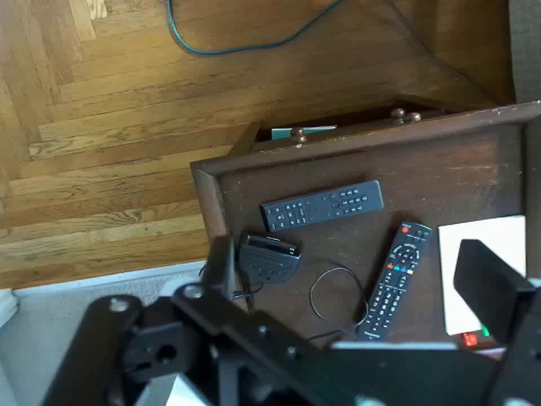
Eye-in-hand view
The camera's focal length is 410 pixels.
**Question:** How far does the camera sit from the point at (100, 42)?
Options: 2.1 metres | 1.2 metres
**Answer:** 1.2 metres

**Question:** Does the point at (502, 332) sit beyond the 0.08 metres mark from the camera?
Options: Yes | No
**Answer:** Yes

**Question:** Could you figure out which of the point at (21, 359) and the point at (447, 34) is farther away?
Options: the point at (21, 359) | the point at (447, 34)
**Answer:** the point at (21, 359)

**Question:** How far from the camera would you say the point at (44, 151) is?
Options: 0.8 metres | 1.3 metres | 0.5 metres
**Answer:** 1.3 metres

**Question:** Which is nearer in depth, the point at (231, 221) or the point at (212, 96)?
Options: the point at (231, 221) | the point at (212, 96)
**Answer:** the point at (231, 221)

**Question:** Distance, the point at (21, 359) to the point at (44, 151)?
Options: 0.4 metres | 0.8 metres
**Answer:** 0.8 metres

